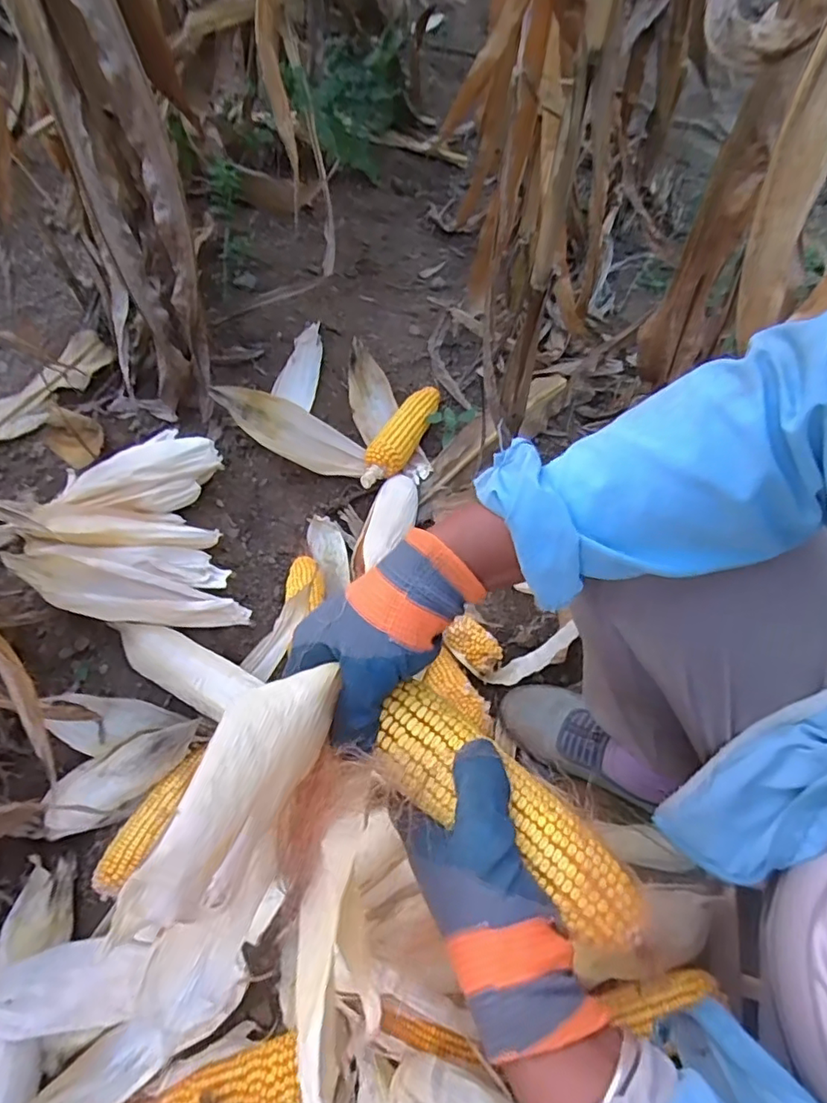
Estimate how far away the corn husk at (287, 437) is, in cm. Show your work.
Opposite edges: (211, 388), (364, 471)
Actual size ~ 25.7 cm
Size in pixels = sqrt((364 - 211)**2 + (471 - 388)**2) = 174 px
Focal length ~ 560 px
Distance from the camera = focal length * actual size / size in pixels = 560 * 25.7 / 174 = 82.7 cm
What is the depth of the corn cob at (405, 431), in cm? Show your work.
Opposite edges: (439, 391), (362, 486)
Actual size ~ 19.2 cm
Size in pixels = sqrt((439 - 362)**2 + (486 - 391)**2) = 122 px
Distance from the camera = focal length * actual size / size in pixels = 560 * 19.2 / 122 = 88.1 cm
